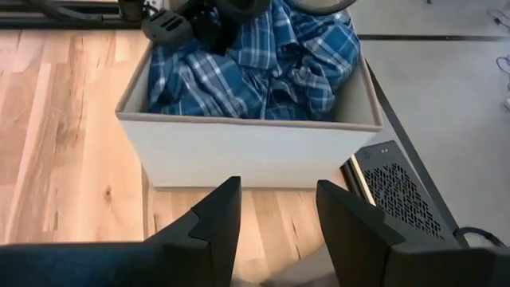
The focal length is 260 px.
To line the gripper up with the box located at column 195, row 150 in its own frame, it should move 0.087 metres left and 0.064 metres down.
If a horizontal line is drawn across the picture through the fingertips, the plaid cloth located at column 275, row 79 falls above it.
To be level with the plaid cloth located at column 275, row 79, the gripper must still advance 0.256 metres.
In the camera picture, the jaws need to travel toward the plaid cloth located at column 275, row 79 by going up.
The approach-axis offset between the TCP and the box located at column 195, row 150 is 0.205 metres.
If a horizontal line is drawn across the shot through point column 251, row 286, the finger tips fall above it.
